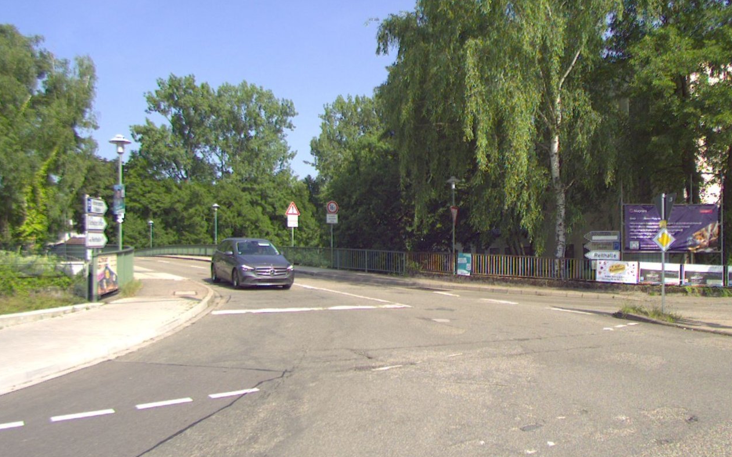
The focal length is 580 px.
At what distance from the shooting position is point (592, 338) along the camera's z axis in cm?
975

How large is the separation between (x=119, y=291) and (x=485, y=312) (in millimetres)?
8698

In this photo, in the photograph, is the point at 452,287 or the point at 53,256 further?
the point at 53,256

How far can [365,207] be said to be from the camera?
109 feet

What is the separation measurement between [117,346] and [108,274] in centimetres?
562

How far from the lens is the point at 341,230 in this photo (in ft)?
104

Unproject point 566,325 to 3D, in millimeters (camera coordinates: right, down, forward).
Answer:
(4042, 1885, 11258)

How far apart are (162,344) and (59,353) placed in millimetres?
1521

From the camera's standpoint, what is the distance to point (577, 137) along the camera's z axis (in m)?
21.4

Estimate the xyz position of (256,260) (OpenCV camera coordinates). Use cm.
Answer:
(-329, 95, 1782)

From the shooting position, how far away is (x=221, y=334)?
31.3 ft

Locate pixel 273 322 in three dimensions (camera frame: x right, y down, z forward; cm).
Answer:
(-172, 171, 1096)

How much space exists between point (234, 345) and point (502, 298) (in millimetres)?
9788

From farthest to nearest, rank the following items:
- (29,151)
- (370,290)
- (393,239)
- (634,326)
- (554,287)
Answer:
(29,151)
(393,239)
(554,287)
(370,290)
(634,326)

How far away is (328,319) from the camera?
37.5 feet

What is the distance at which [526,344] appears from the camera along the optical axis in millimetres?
9136

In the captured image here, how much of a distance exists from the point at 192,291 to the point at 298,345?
7531 millimetres

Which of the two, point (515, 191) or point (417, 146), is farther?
point (417, 146)

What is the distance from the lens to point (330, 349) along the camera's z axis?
28.0ft

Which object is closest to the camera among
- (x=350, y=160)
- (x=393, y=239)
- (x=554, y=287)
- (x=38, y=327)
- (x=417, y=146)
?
(x=38, y=327)

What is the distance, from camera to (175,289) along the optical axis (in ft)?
51.5

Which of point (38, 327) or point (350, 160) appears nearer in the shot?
point (38, 327)

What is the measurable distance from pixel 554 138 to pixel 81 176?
35.3 meters
